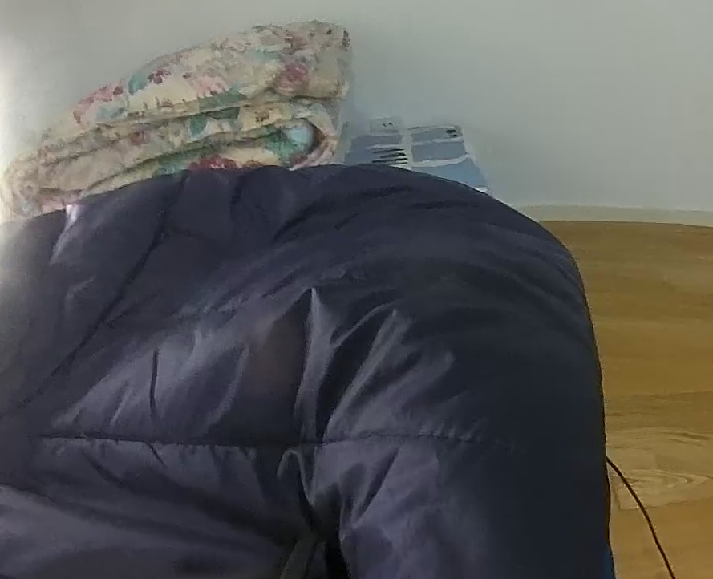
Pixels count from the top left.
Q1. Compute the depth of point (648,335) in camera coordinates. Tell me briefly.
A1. The z-distance from the camera to point (648,335) is 0.897 metres.

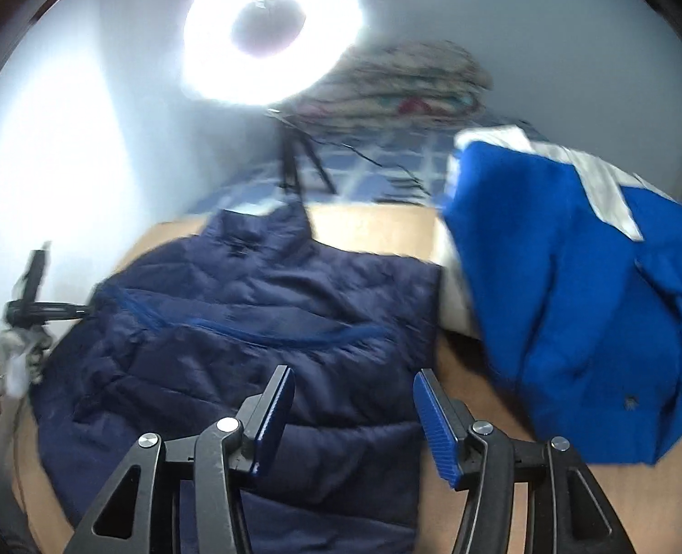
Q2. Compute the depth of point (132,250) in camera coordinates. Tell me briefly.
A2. The z-distance from the camera to point (132,250) is 0.489 metres.

